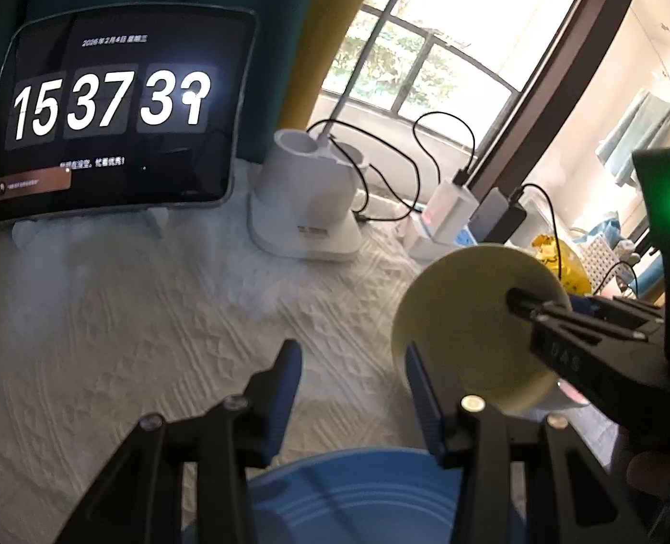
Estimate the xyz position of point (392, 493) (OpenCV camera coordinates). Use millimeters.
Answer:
(28, 115, 119)

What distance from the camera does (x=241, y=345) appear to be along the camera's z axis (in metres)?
0.173

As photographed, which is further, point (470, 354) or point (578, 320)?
point (470, 354)

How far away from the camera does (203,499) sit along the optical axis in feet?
0.145

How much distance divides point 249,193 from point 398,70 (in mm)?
1747

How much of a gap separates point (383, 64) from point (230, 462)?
6.337ft

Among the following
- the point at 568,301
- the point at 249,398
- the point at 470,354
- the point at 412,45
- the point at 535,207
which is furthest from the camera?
the point at 535,207

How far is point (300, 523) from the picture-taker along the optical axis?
97 millimetres

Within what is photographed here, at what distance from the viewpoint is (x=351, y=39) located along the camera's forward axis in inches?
51.63

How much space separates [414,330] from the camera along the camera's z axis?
19.8cm

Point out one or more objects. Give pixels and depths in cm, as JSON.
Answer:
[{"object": "blue plate", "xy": [353, 511], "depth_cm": 10.9}]

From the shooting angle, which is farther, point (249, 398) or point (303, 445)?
point (303, 445)

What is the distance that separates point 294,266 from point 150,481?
194 mm

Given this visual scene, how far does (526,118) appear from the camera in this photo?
35.5 centimetres

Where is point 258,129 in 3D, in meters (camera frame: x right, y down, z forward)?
(-0.076, -0.140, 0.258)

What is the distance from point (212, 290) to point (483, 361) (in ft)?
0.641

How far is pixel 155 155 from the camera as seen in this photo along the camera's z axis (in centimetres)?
18.6

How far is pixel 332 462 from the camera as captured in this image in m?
0.107
